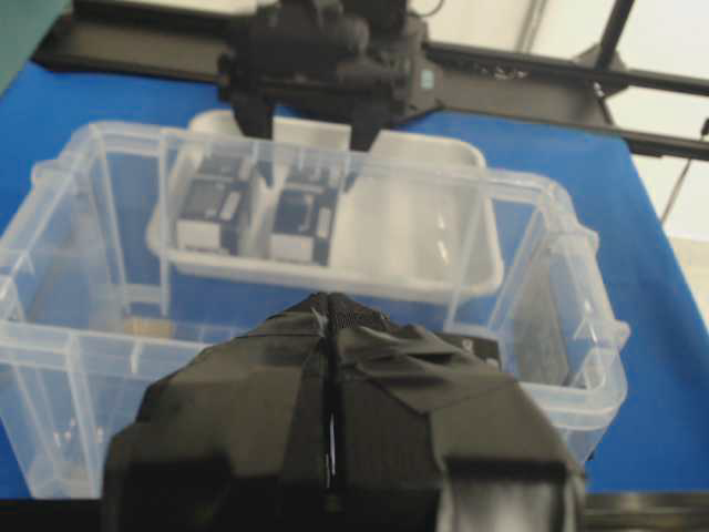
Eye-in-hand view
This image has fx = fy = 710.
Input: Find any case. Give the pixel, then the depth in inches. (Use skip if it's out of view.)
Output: (299, 226), 21.3 inches
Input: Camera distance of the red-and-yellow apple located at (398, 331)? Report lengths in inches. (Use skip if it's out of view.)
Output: skip
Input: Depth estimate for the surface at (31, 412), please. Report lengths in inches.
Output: Approximately 15.3 inches.
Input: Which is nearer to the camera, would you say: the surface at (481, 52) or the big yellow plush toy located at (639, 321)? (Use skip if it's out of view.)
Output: skip
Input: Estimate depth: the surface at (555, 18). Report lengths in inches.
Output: 66.0 inches, roughly.
